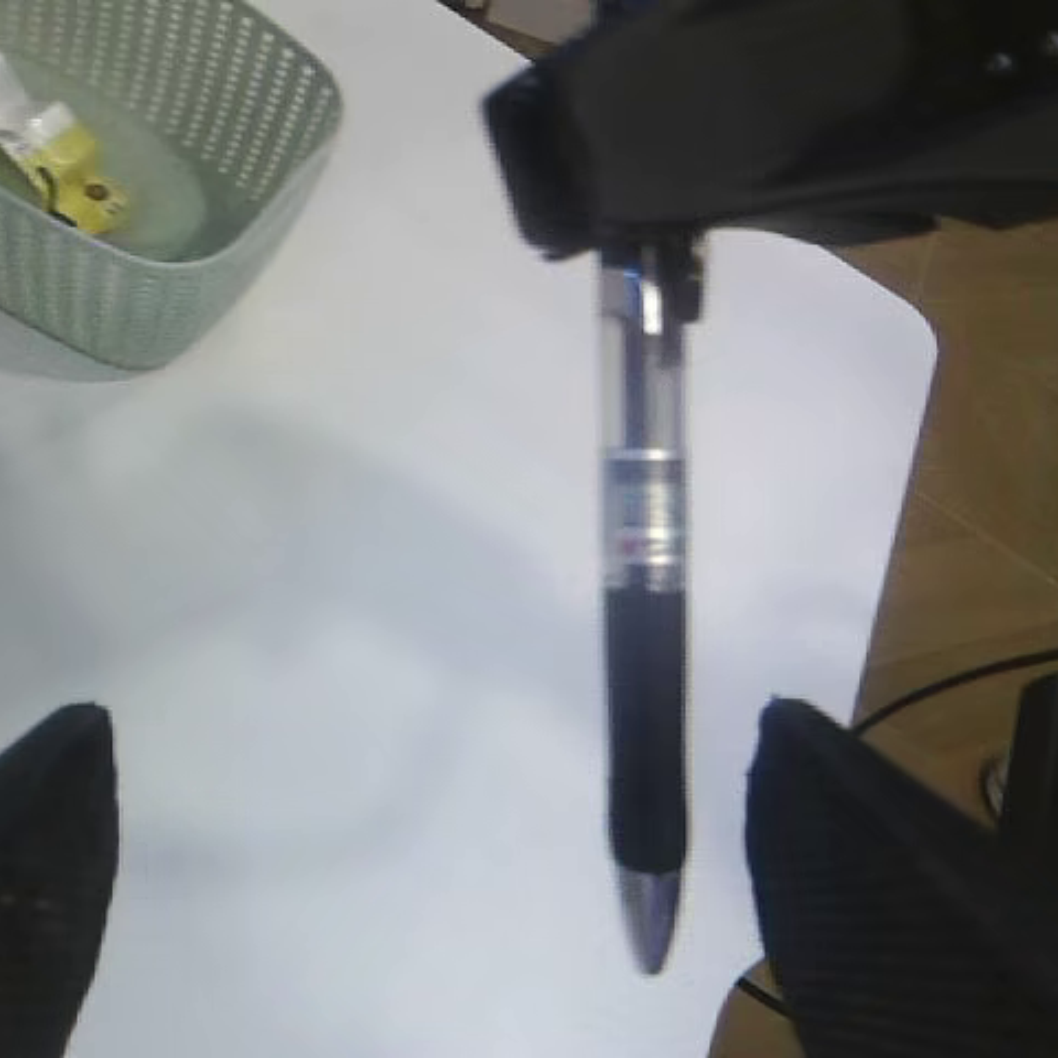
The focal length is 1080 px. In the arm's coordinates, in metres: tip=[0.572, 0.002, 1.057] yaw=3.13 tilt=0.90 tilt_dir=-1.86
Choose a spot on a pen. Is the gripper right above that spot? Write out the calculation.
Pen: pixel (644, 281)
Spot straight below the gripper: (136, 972)
Error right in the image ≈ 0.019 m
Error up in the image ≈ 0.058 m
Image right, in the arm's axes = (cos(yaw), sin(yaw)) = (cos(3.13), sin(3.13)) = (-1.000, 0.012)
Image up, in the arm's axes = (-sin(yaw), cos(yaw)) = (-0.012, -1.000)
Move = error right × image right + error up × image up = 0.019 × (-1.000, 0.012) + 0.058 × (-0.012, -1.000) = (-0.020, -0.058) m
Goal = tip + move = (0.572, 0.002) + (-0.020, -0.058) = (0.552, -0.056) m
Length of the move = √((-0.020)² + (-0.058)²) = 0.061 m
Lined up (within 0.02 m)? 0.061 ≥ 0.02, so no
